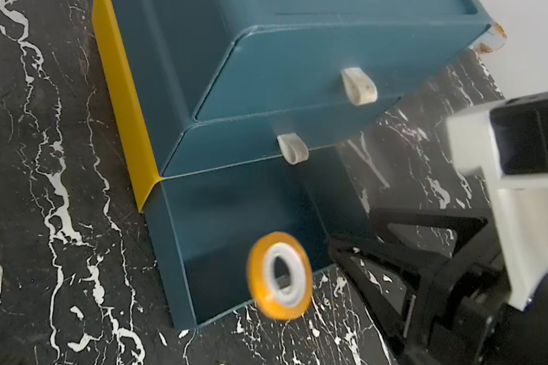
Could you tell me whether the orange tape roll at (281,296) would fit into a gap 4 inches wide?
Yep.
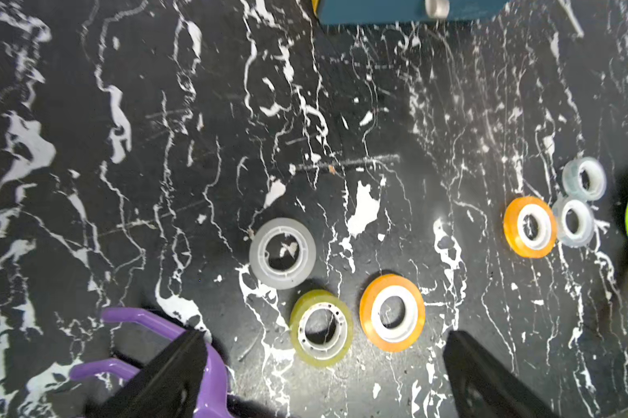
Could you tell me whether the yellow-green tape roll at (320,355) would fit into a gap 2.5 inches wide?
Yep.
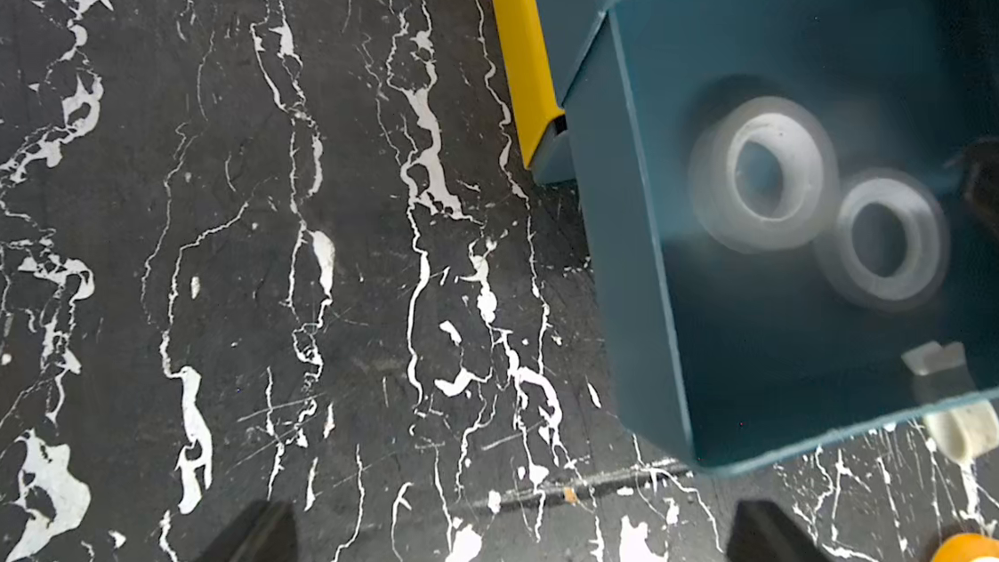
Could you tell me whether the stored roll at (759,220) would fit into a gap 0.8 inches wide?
Nope.
